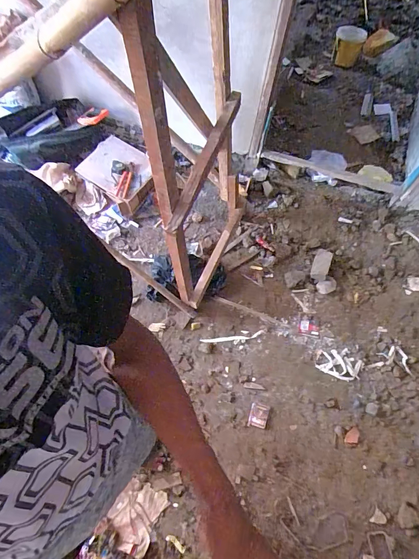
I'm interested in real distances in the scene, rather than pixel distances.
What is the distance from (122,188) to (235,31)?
81.7 centimetres

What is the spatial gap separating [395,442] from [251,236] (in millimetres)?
1082

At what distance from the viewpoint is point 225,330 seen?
1512 millimetres

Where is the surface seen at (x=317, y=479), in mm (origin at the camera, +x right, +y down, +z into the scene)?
(404, 748, 1248)

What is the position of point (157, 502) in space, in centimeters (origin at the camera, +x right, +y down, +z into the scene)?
(-18.8, 80.9, 120.7)

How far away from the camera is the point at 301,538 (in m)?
1.169

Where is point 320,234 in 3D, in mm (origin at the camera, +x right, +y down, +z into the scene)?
(569, -231, 1708)

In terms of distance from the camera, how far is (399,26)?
2.145 m

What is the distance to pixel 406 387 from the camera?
138.9cm

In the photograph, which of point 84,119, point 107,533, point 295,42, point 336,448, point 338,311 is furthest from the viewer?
point 295,42

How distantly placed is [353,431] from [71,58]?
2074mm

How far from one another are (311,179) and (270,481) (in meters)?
1.436

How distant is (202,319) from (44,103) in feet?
4.557

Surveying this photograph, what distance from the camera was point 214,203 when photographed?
185.1cm

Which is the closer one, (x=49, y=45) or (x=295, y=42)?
(x=49, y=45)

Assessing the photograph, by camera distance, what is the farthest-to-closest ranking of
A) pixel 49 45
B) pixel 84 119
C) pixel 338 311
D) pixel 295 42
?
1. pixel 295 42
2. pixel 84 119
3. pixel 338 311
4. pixel 49 45

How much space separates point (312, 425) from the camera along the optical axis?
1.345 metres

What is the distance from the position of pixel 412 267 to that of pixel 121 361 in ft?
5.340

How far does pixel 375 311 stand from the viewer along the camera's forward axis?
1.533 m

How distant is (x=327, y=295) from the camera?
1.577 metres

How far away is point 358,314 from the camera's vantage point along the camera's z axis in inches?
60.42

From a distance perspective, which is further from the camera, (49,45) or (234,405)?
(234,405)

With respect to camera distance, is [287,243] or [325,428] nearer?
[325,428]
